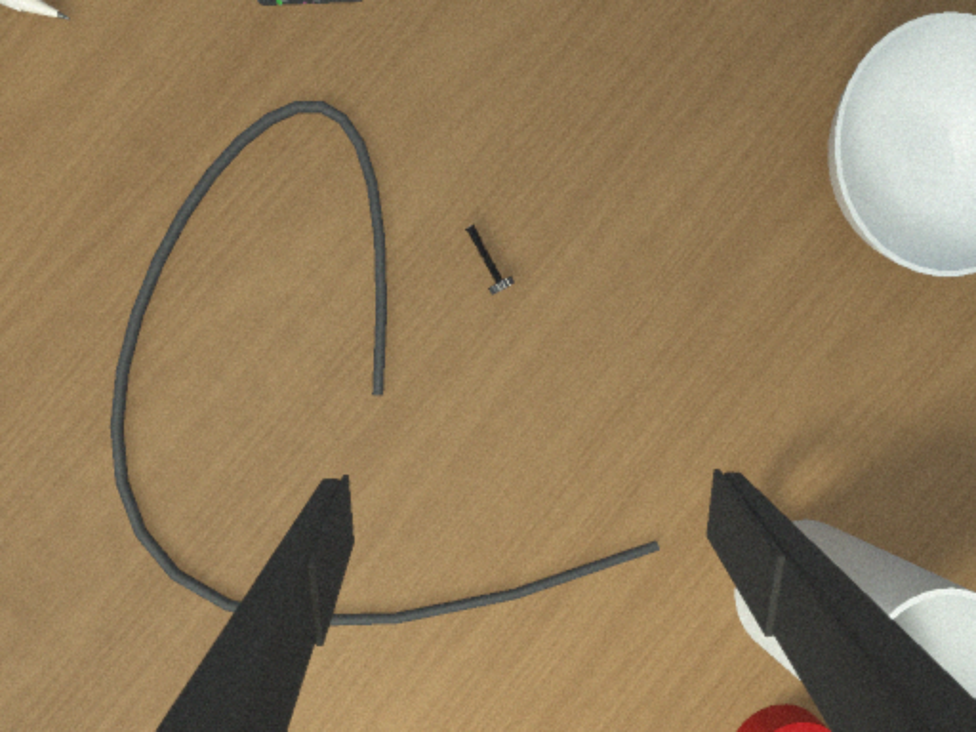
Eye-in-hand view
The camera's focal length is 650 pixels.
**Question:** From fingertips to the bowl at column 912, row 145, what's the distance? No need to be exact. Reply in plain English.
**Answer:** That's about 39 cm.

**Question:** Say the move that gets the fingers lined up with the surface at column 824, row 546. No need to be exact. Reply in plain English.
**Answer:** 18 cm to the right and 14 cm down in the gripper's own frame.

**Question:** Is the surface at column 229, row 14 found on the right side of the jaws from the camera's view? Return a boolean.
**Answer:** false

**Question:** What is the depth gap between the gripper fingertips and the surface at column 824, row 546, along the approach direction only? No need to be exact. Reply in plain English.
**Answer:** 19 cm ahead.

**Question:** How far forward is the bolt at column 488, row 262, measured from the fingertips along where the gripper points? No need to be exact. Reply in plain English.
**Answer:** 24 cm or so.

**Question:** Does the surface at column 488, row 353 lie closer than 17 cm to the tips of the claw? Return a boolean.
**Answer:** false

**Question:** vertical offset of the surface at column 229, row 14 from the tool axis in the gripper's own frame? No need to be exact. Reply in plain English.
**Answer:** 13 cm up in the tool frame.

